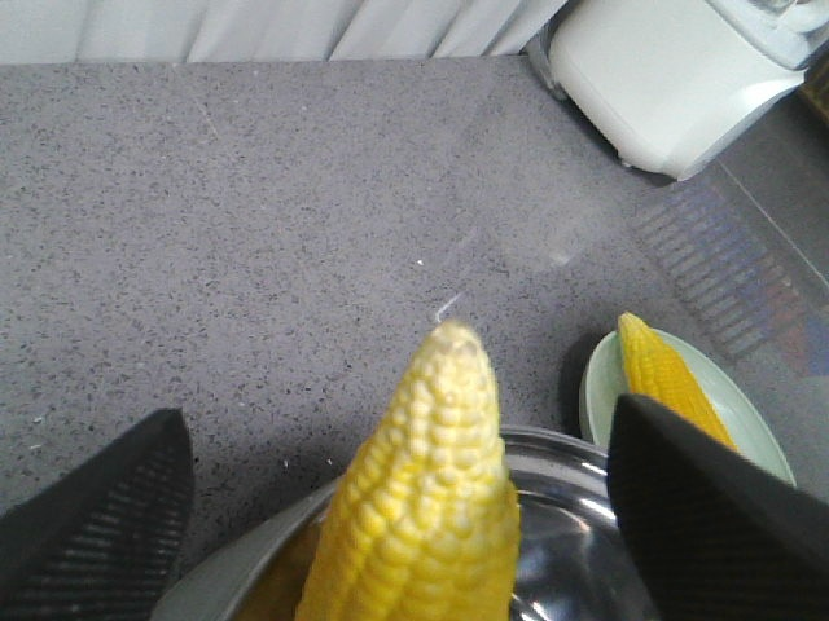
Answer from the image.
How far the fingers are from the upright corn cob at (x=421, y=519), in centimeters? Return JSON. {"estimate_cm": 3.8}
